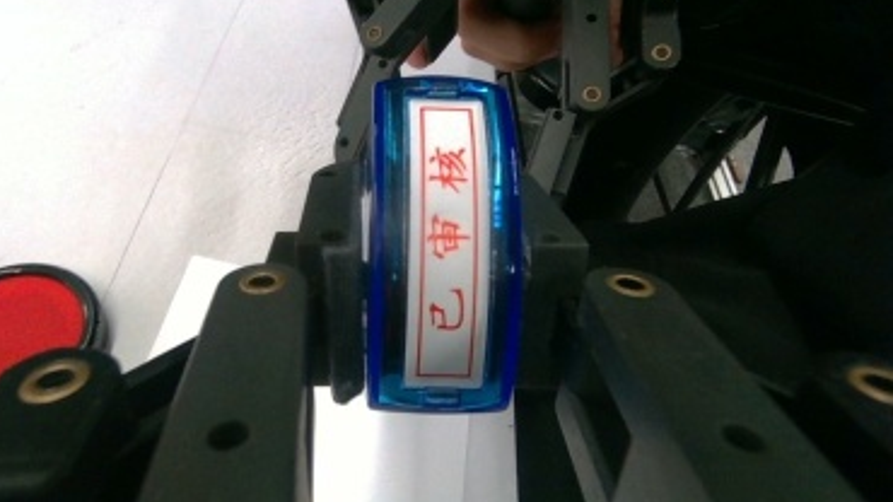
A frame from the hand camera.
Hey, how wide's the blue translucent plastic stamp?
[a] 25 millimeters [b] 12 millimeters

a

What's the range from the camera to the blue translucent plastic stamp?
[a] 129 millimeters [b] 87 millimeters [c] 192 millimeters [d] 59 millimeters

b

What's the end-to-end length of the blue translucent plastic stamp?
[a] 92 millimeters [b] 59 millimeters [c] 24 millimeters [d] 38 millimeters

b

